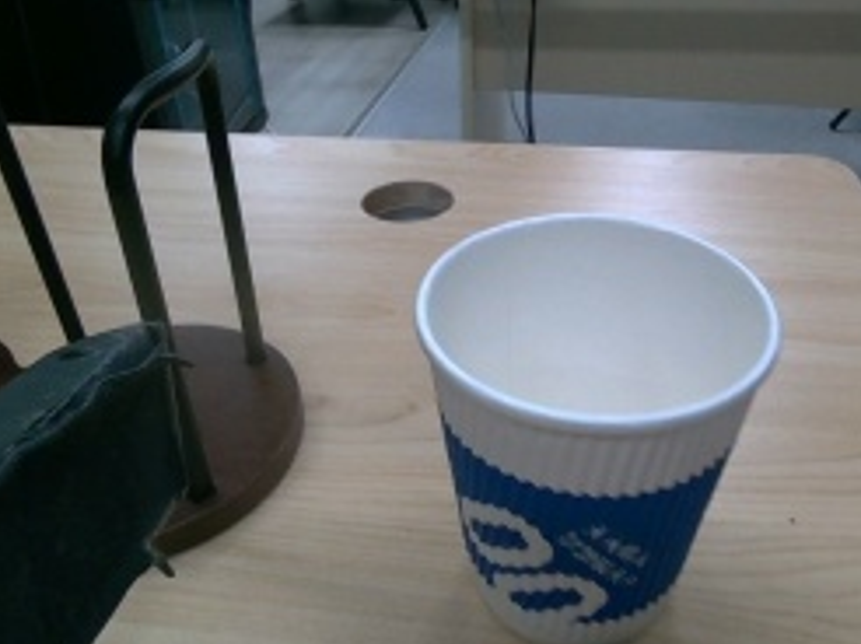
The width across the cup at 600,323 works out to 7 centimeters.
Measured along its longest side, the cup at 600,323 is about 10 centimeters.
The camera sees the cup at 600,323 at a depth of 21 centimeters.
